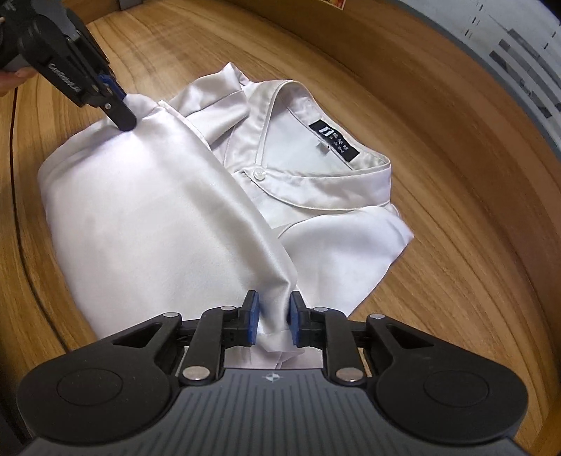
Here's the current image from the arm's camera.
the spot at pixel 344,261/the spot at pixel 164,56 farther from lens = spot at pixel 164,56
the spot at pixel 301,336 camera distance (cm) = 9.6
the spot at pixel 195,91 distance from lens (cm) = 22.9
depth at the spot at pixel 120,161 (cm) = 19.5
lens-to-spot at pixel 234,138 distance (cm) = 22.9
